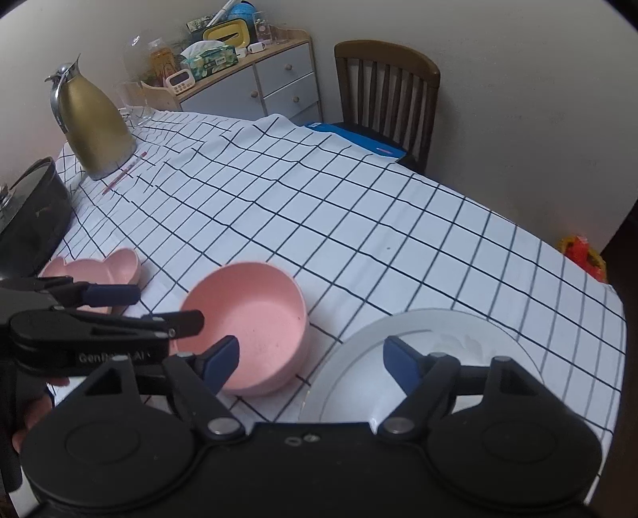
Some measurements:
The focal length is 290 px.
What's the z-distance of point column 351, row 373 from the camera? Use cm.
22.6 cm

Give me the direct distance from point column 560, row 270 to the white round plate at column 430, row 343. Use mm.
206 mm

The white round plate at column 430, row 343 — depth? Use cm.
23.3 cm

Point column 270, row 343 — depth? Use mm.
259 mm

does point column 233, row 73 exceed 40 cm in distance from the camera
yes

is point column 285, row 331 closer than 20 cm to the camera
no

